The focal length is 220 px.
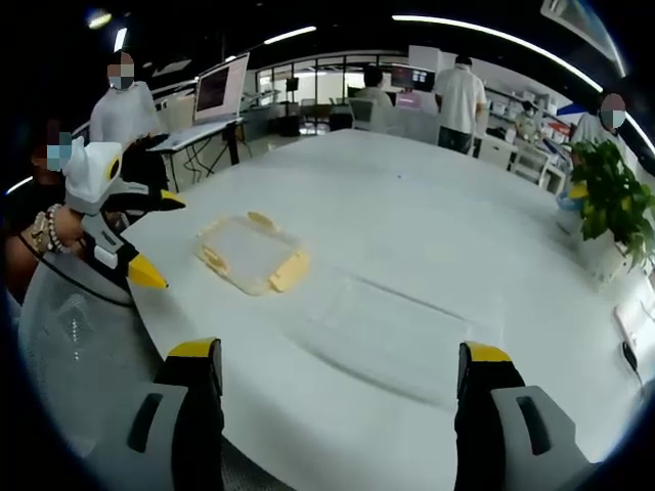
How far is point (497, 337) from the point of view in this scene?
18.8 cm

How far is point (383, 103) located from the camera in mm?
1981

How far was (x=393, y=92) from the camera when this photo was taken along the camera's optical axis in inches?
108.39

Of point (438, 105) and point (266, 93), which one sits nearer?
point (438, 105)

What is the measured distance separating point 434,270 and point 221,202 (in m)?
0.439

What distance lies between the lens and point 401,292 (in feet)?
0.811

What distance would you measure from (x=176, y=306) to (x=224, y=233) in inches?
6.06

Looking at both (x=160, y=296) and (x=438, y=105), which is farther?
(x=438, y=105)

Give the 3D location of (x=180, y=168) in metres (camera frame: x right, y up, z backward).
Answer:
(-0.794, 0.415, -0.841)

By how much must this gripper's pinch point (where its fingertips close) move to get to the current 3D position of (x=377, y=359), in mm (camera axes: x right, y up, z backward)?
(27, -49, -57)

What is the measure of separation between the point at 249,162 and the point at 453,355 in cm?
74.1

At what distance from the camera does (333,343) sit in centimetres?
19.9

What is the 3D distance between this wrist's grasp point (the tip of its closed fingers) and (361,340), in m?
0.082

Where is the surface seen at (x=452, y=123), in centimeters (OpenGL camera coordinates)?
(133.4, 144.4, -191.0)

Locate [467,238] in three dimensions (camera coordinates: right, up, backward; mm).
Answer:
(229, 18, -331)

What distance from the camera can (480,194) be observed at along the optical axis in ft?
1.595

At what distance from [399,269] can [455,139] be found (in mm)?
2596

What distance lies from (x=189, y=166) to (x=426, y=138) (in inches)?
55.38

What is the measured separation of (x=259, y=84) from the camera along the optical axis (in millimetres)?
4051

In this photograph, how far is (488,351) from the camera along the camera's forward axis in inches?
3.02

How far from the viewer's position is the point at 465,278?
0.856 feet

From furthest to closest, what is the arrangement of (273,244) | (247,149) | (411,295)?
(247,149) > (273,244) > (411,295)

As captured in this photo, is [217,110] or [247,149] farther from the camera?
[247,149]

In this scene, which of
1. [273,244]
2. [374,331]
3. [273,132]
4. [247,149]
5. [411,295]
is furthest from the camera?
[273,132]

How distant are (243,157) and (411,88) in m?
3.029

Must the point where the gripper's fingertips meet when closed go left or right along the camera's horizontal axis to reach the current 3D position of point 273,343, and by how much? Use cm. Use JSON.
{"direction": "left", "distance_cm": 7.4}

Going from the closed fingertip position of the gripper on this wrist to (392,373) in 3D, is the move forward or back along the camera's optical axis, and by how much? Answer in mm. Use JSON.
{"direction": "forward", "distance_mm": 45}
